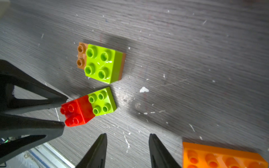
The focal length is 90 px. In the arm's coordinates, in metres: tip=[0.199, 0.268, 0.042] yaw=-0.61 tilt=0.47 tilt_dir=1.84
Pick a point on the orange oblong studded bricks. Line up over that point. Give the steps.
Orange oblong studded bricks: at (224, 157)
Spot straight below the gripper: (139, 122)
Error right in the picture ≈ 0.085 m
Error up in the picture ≈ -0.011 m
Picture right, in the arm's axes = (cos(yaw), sin(yaw)) = (cos(-0.61), sin(-0.61)) = (0.820, -0.573)
Picture up, in the arm's axes = (-sin(yaw), cos(yaw)) = (0.573, 0.820)
Move = error right × picture right + error up × picture up = 0.085 × (0.820, -0.573) + (-0.011) × (0.573, 0.820) = (0.063, -0.058) m
New position = tip + move = (0.199, 0.268) + (0.063, -0.058) = (0.262, 0.210) m
Length of the move = √(0.063² + (-0.058)²) = 0.086 m
Already lined up (within 0.02 m)? 0.086 ≥ 0.02, so no
